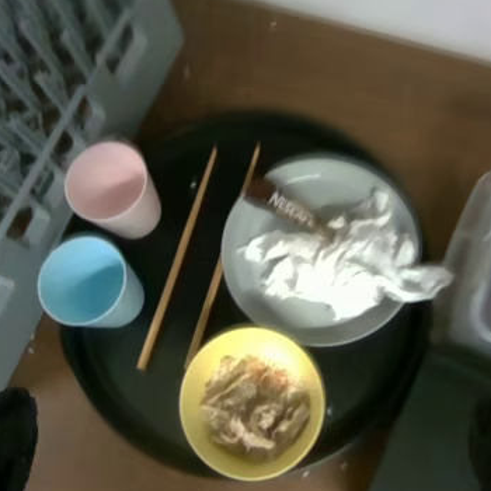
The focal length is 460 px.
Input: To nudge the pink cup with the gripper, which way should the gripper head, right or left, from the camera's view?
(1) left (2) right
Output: (1) left
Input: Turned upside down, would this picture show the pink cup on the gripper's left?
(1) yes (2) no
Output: (2) no
